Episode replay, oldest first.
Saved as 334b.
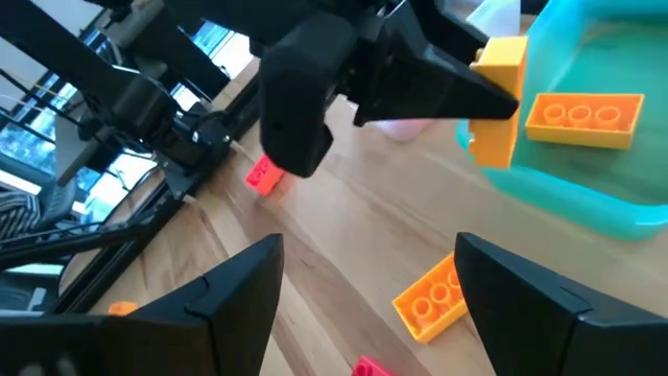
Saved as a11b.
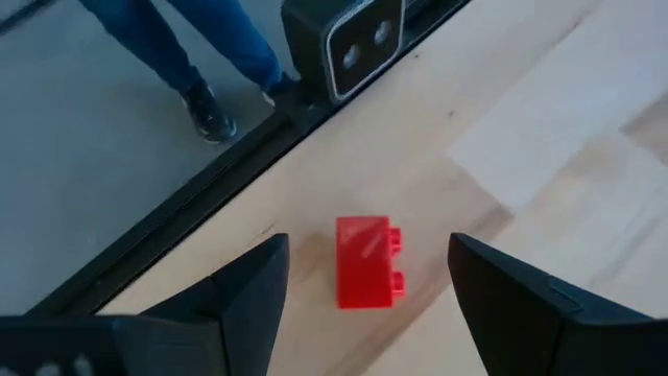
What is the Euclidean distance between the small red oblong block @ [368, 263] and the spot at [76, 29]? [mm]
1316 mm
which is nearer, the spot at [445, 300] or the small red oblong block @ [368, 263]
the small red oblong block @ [368, 263]
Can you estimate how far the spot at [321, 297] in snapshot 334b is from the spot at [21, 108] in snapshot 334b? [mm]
3168 mm
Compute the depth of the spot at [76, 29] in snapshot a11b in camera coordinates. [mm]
1018 mm
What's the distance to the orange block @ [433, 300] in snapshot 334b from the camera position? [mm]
235 mm
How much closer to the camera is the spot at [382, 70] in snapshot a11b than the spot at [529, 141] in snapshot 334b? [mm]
99 mm
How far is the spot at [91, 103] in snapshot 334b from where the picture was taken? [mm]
414 mm
